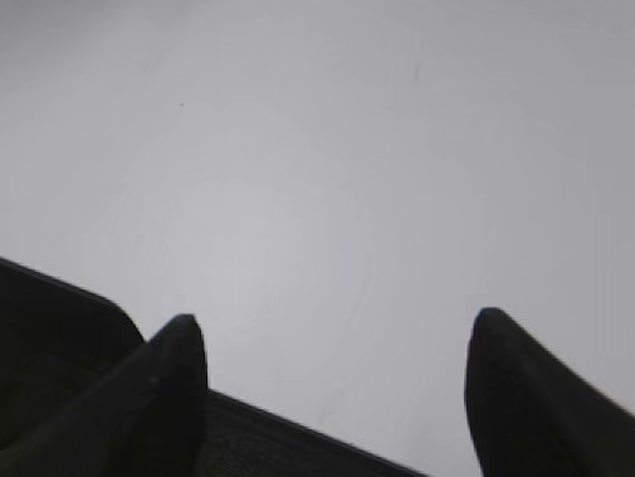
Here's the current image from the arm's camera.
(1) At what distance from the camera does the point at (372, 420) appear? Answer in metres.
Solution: 0.307
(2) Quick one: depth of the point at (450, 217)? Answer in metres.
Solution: 0.352
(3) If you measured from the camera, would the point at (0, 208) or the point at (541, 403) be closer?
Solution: point at (541, 403)
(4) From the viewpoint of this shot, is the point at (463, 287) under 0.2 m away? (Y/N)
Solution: N
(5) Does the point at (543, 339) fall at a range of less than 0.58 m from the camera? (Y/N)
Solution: Y
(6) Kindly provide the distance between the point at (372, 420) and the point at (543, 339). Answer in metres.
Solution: 0.101
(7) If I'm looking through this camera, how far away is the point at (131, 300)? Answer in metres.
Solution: 0.333
